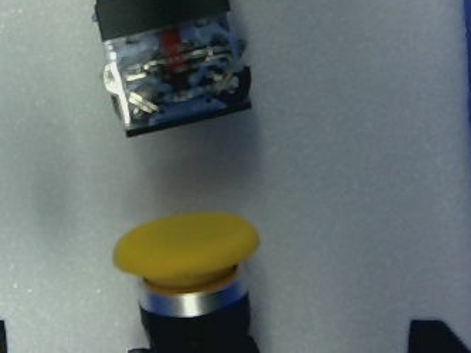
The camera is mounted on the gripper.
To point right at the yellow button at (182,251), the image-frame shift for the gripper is up.
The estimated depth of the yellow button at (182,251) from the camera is 17 cm.
